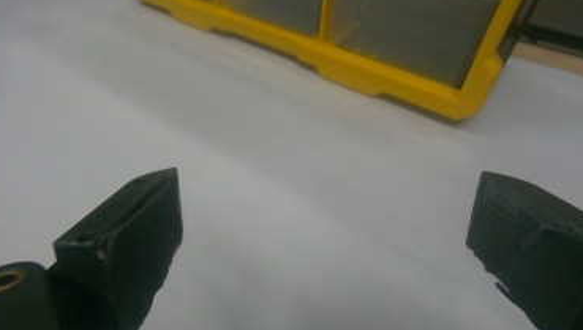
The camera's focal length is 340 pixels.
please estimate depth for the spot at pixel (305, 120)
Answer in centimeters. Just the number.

26

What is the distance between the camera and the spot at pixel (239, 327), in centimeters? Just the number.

15

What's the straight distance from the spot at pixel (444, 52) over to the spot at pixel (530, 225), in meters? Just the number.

0.21

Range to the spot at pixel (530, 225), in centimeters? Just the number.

7

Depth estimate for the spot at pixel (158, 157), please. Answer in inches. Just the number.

9

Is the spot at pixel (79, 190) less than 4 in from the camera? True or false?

False.

